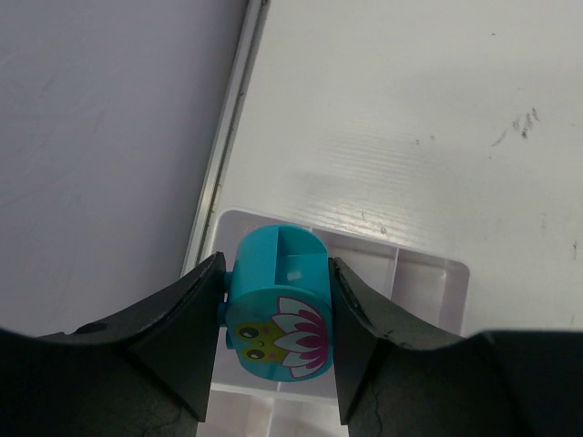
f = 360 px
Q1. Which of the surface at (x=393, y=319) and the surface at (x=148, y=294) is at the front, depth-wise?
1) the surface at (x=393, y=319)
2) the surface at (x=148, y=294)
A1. 1

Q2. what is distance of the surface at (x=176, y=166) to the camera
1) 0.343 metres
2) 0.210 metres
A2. 1

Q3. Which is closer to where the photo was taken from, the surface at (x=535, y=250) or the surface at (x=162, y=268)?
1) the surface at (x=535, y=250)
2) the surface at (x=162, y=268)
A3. 1

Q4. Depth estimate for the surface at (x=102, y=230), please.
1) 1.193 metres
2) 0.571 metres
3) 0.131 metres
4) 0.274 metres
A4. 4

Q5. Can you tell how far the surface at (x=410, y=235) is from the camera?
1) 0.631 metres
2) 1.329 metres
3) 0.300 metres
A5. 3

